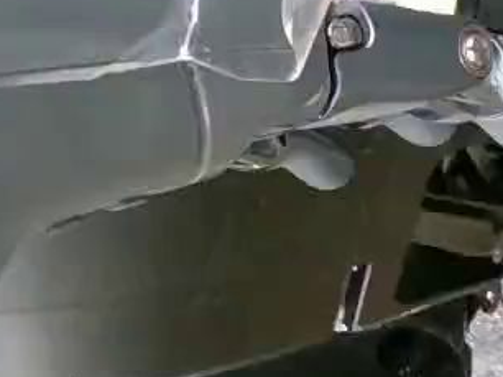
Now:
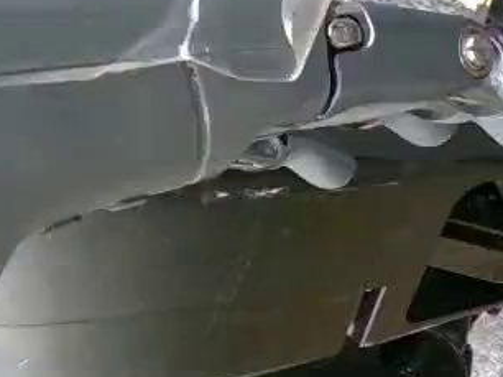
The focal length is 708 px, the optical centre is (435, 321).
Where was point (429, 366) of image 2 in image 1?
[428, 365]
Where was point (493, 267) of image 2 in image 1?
[477, 240]
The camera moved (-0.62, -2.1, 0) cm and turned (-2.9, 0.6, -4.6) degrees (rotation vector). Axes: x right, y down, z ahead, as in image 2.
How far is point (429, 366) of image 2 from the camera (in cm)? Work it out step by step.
Same point in image 1: (428, 365)
Lens distortion: small
With the camera's turn undone = (428, 365) rotated by (2.9, -0.6, 4.6) degrees = (419, 328)
Disparity in y = 328 - 366 = -38 px
Pixels from centre = 328 - 321 = 7 px
Depth = (focal length * move down - pixels from centre * move ahead) / disparity = (708 * (-2.1) - 7 * 0) / (-38) = (-1486.8 - 0) / (-38) = -1486.8 / (-38) = 39.1 cm
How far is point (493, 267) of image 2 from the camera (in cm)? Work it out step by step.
Same point in image 1: (477, 240)
Lens distortion: small
With the camera's turn undone = (477, 240) rotated by (2.9, -0.6, 4.6) degrees = (478, 207)
Disparity in y = 207 - 267 = -60 px
Pixels from centre = 207 - 321 = -114 px
Depth = (focal length * move down - pixels from centre * move ahead) / disparity = (708 * (-2.1) - (-114) * 0) / (-60) = (-1486.8 - 0) / (-60) = -1486.8 / (-60) = 24.8 cm
